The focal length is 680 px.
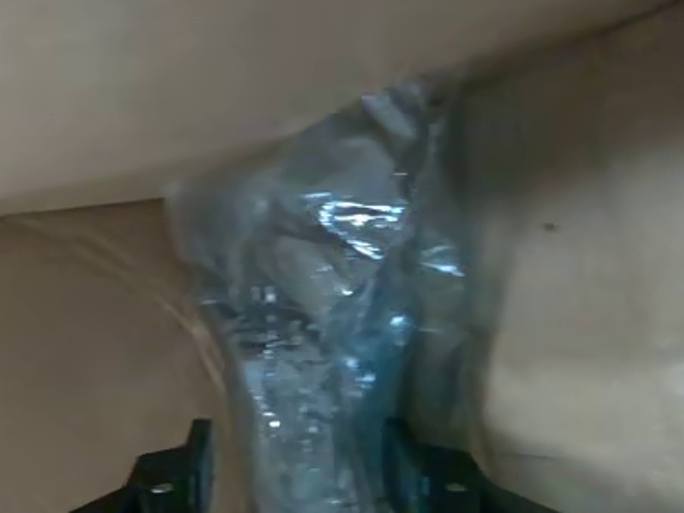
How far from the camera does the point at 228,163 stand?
0.796 feet

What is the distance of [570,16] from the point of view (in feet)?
0.519

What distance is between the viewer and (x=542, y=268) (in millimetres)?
208

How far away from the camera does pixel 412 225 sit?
218 millimetres

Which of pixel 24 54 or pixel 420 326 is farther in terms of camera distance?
pixel 420 326

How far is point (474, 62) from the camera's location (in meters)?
0.179

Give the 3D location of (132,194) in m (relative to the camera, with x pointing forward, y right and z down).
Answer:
(0.268, -0.085, -0.025)

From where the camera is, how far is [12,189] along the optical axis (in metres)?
0.207

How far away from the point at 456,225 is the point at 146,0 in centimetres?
14.6

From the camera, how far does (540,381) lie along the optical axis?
0.216 metres

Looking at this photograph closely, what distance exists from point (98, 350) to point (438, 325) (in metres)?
0.135

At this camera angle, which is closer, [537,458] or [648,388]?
[648,388]

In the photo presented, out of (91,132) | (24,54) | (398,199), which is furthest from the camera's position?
(398,199)

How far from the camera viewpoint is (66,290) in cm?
26.0

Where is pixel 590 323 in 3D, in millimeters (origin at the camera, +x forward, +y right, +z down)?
(200, 70, 18)

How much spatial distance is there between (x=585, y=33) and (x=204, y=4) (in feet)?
0.373

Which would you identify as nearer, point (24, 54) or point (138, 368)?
point (24, 54)

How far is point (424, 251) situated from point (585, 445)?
7.3 centimetres

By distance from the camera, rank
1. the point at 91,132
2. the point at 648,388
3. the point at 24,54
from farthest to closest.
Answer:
the point at 648,388
the point at 91,132
the point at 24,54

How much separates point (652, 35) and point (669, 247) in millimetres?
54

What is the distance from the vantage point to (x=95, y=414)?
26.2 centimetres

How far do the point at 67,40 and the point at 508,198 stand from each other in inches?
5.75

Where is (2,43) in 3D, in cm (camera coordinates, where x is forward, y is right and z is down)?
(10.1, -5.5, -3.4)
